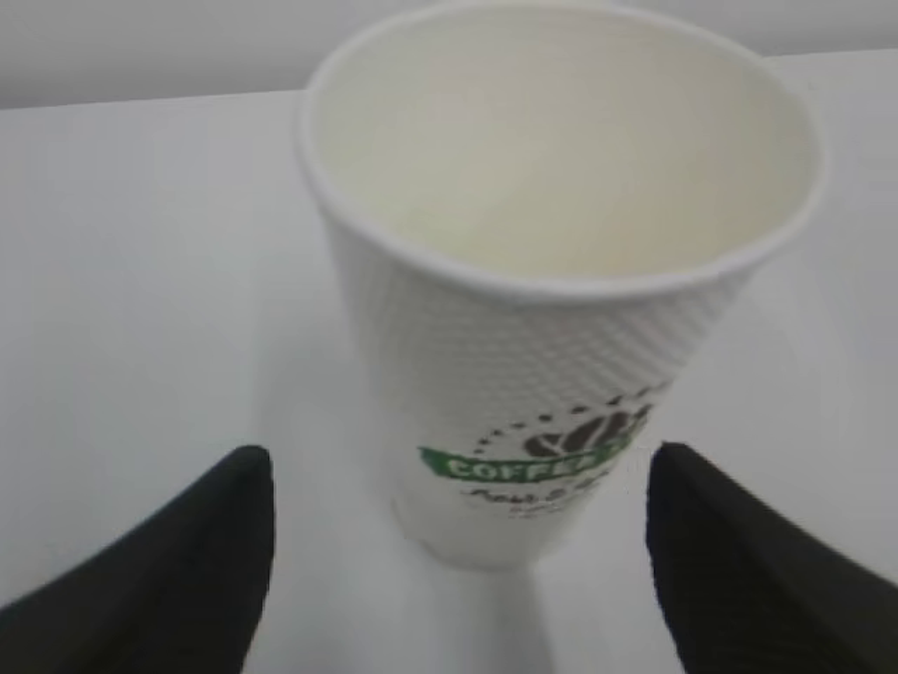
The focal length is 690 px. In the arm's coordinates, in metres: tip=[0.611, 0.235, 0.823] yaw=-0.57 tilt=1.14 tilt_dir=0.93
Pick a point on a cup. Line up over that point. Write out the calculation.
Cup: at (497, 316)
Spot straight below the gripper: (466, 503)
Offset right in the picture: about -0.005 m (measured in the arm's xy plane; from this camera angle, the point appears right of the landing spot)
Offset up in the picture: about 0.002 m
Picture right, in the arm's axes = (cos(yaw), sin(yaw)) = (cos(-0.57), sin(-0.57)) = (0.842, -0.540)
Picture up, in the arm's axes = (-sin(yaw), cos(yaw)) = (0.540, 0.842)
Move = offset right * picture right + offset up * picture up = -0.005 * (0.842, -0.540) + 0.002 * (0.540, 0.842) = (-0.003, 0.004) m
Goal = tip + move = (0.611, 0.235) + (-0.003, 0.004) = (0.608, 0.239) m
Length of the move = sqrt((-0.003)^2 + 0.004^2) = 0.005 m
Lined up already (within 0.02 m)? 0.005 < 0.02, so yes
